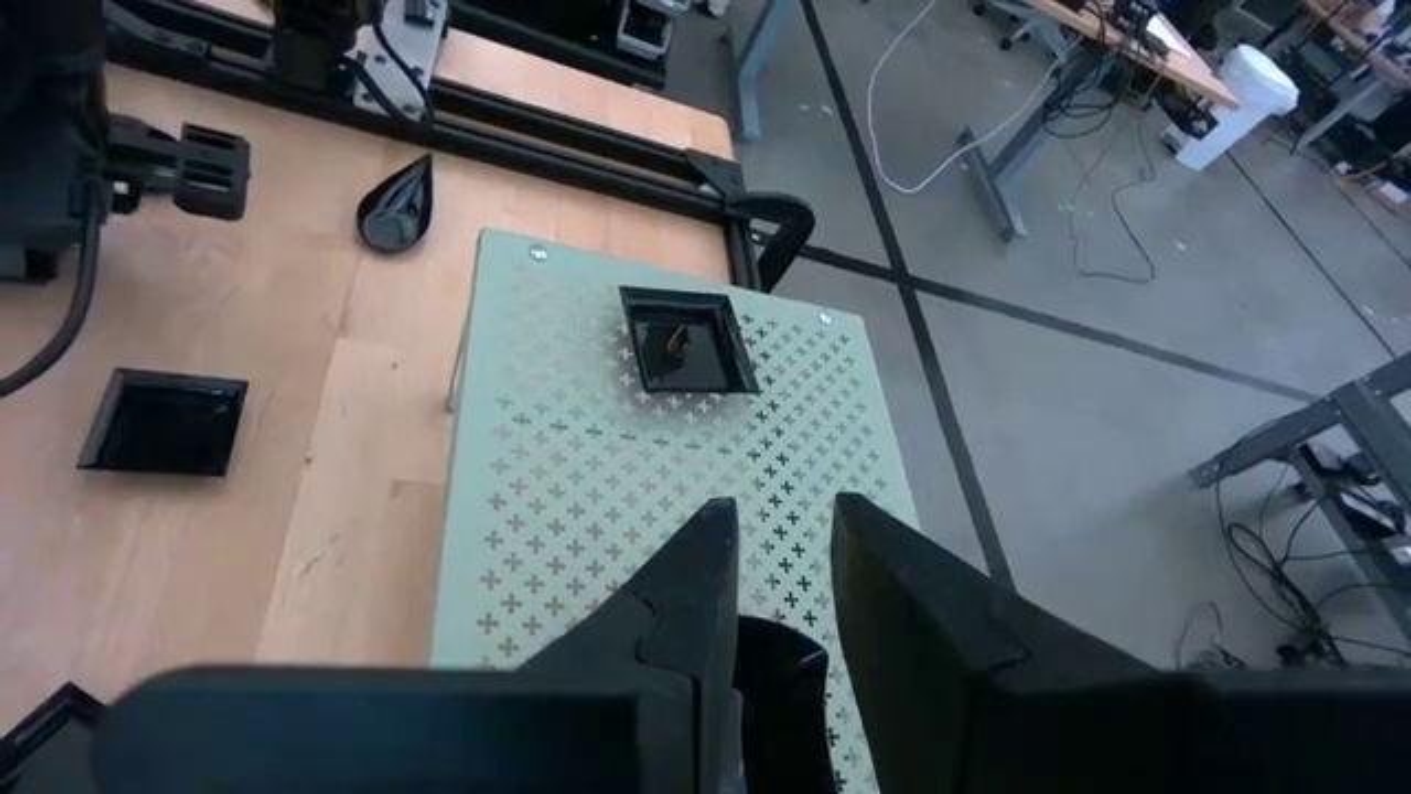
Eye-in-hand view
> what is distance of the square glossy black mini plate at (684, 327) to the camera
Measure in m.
0.363 m
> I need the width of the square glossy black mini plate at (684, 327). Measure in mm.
56 mm
